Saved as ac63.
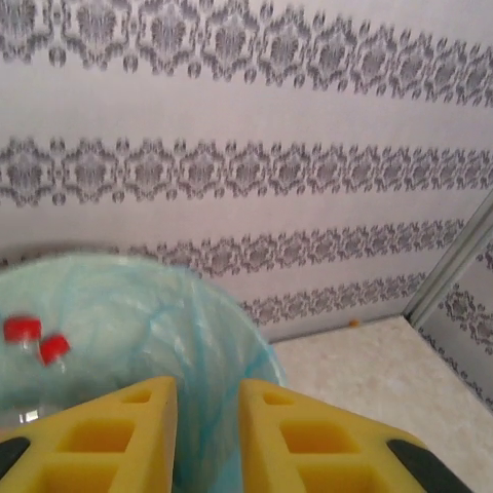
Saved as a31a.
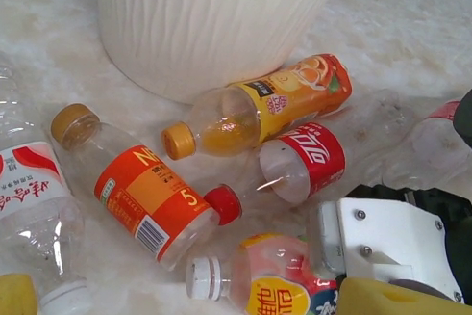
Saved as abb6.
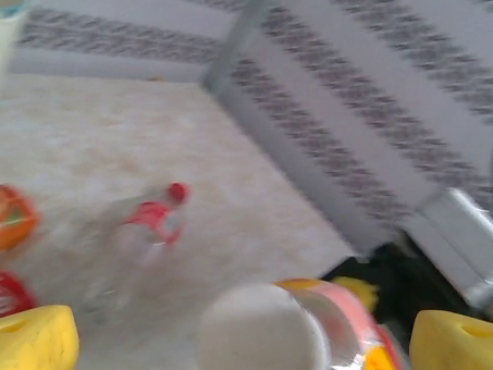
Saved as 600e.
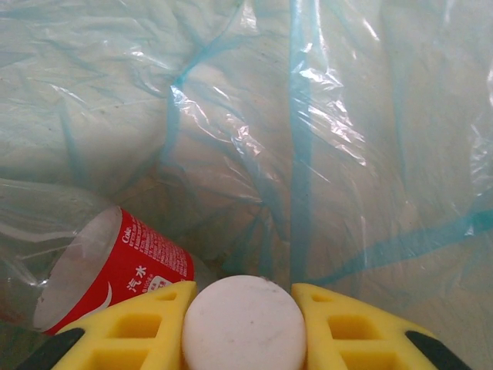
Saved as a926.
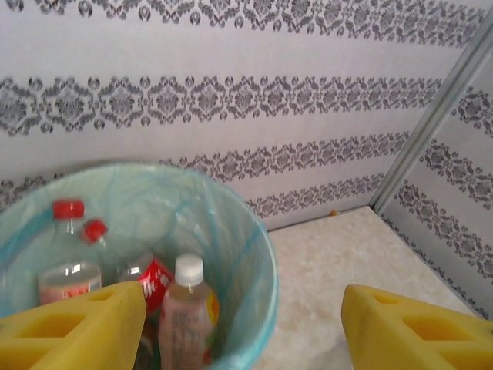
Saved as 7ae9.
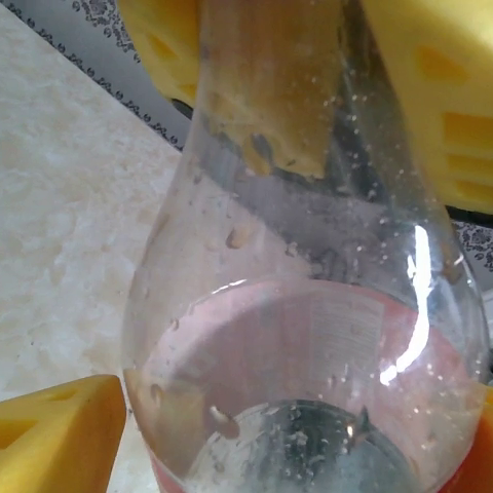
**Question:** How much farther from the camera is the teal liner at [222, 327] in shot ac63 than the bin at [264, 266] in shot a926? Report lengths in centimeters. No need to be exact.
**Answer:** 5 cm

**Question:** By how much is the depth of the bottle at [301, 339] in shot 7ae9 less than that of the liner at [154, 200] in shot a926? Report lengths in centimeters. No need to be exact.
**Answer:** 33 cm

